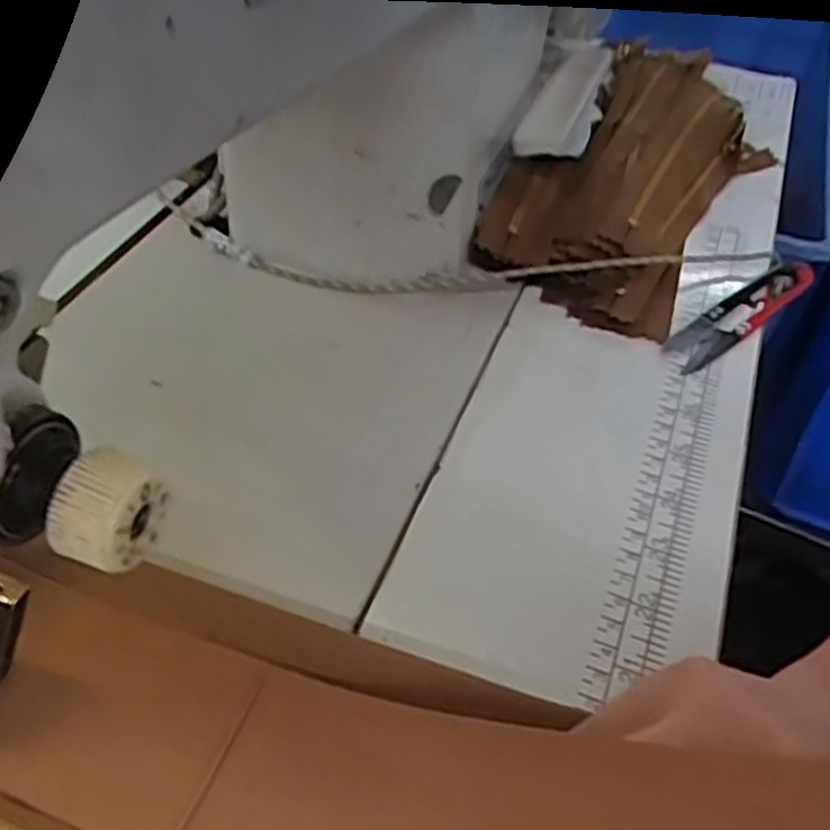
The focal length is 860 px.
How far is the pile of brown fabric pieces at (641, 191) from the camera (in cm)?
47.6
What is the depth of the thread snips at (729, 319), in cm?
41.2
